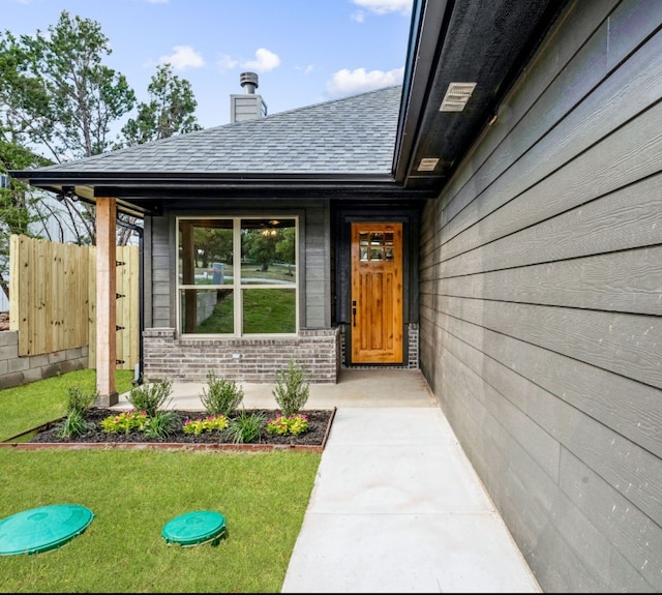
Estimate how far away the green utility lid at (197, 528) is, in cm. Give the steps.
Endpoints: (161, 533), (226, 523)
True size ≈ 33.0 cm
Size in pixels = √((226 - 161)² + (533 - 523)²) = 66 px
Focal length ≈ 450 px
Distance from the camera = focal length × true size / size in pixels = 450 × 33.0 / 66 = 225.0 cm
